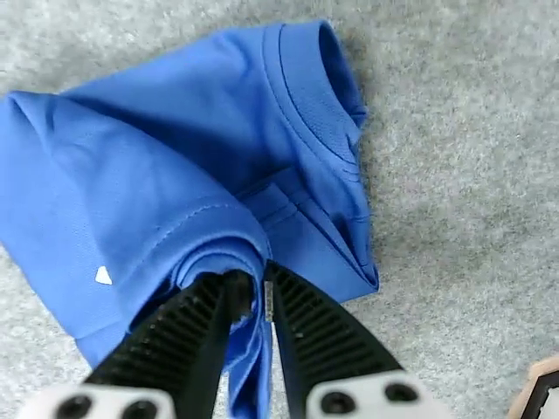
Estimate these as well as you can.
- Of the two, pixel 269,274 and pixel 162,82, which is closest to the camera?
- pixel 269,274
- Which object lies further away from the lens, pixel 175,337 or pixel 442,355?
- pixel 442,355
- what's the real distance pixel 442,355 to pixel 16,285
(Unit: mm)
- 252 millimetres
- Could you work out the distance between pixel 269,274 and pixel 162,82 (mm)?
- 102 millimetres
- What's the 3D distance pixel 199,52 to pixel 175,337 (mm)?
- 123 millimetres
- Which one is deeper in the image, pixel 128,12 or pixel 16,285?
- pixel 16,285
